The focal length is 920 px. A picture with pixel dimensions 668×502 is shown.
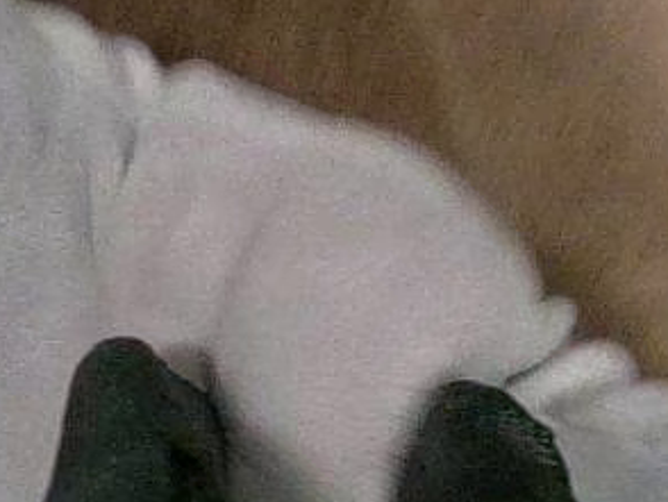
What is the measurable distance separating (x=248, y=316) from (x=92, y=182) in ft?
0.14

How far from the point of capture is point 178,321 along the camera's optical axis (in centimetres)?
10.6

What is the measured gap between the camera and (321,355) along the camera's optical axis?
9.0 centimetres

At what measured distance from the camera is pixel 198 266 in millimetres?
110

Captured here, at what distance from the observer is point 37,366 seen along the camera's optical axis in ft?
0.37

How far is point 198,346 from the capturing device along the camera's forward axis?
100mm

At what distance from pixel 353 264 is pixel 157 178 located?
3.8 centimetres

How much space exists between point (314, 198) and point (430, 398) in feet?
0.10

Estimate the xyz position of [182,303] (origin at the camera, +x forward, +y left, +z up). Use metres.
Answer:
(0.107, 0.018, -0.006)

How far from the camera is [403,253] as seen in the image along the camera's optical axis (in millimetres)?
100

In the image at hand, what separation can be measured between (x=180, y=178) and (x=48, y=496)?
0.190ft

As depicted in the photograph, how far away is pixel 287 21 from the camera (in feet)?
0.86

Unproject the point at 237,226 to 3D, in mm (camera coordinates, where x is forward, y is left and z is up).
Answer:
(111, 12, 3)

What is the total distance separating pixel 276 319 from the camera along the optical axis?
9.5cm

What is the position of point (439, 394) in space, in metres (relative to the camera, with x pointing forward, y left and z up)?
(0.086, -0.010, -0.013)

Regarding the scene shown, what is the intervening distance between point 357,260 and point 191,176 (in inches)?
1.30

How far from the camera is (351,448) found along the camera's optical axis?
0.08 meters
